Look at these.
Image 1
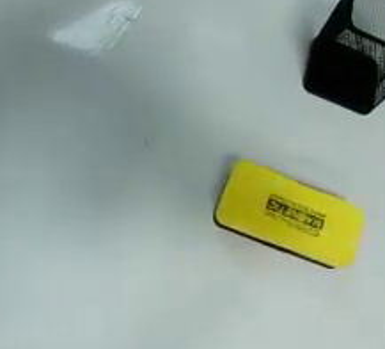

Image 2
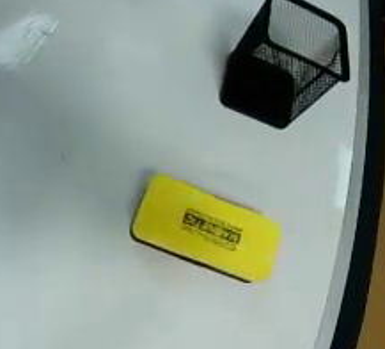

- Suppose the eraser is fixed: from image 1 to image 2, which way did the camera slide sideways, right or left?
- right
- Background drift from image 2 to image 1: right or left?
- right
